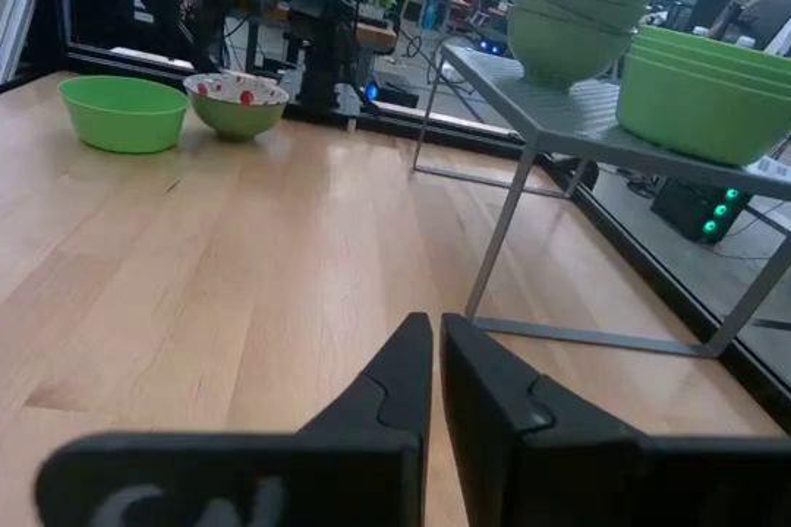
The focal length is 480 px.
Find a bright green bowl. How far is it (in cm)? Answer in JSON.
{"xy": [566, 51], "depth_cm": 43.0}
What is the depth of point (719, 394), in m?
0.392
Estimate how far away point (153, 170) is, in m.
0.486
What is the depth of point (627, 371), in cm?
38.7
